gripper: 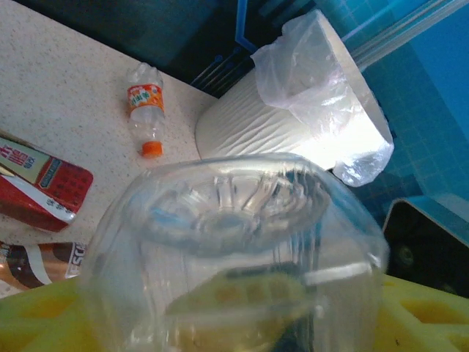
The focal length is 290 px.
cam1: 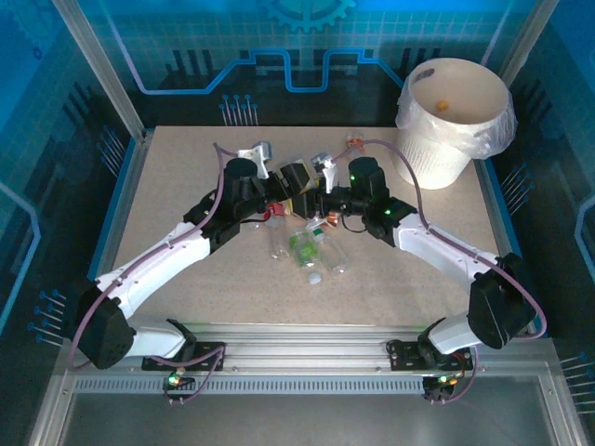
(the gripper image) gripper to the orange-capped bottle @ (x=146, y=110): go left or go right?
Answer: left
